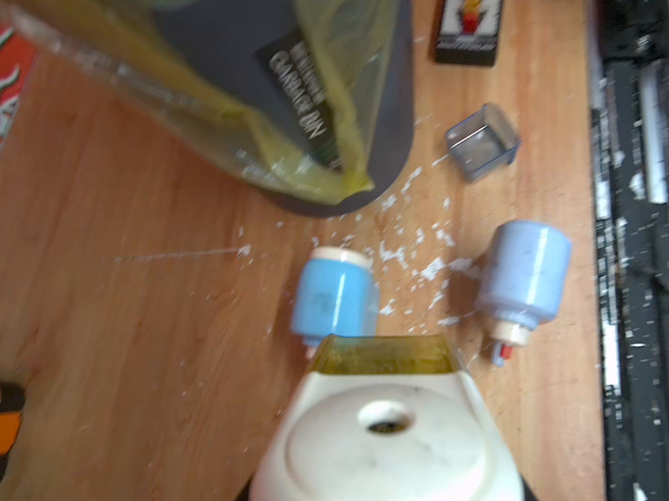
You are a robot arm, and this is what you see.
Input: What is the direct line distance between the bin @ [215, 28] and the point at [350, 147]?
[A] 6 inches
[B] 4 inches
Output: [B] 4 inches
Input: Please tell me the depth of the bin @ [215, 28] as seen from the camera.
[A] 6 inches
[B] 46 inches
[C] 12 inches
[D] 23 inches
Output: [A] 6 inches
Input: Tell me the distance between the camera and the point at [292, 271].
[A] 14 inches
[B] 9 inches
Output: [A] 14 inches
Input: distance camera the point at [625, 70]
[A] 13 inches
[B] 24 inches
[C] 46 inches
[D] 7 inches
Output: [A] 13 inches
